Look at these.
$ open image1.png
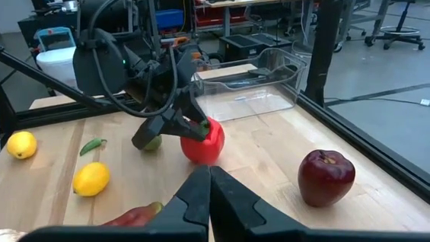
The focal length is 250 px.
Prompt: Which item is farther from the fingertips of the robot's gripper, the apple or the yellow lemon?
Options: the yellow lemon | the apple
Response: the yellow lemon

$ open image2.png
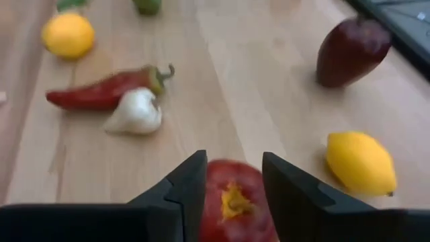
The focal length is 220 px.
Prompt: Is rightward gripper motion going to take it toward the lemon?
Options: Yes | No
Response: Yes

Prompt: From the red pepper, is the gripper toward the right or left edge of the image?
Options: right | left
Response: right

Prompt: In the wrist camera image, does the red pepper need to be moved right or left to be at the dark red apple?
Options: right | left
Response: right

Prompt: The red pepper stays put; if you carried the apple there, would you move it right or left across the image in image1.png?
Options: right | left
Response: left

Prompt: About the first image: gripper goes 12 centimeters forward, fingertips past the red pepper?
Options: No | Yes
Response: No

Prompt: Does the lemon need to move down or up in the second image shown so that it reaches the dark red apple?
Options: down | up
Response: up

